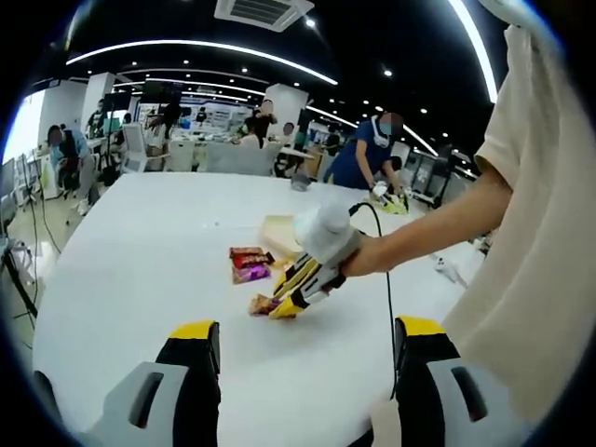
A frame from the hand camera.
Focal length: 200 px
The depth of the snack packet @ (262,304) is 32.1 centimeters.
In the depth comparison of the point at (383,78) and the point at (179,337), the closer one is the point at (179,337).
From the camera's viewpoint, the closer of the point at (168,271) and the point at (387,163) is the point at (168,271).
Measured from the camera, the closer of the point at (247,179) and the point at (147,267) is the point at (147,267).
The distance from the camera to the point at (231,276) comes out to 38.2 centimeters.
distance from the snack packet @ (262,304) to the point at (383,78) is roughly 439.1 centimeters
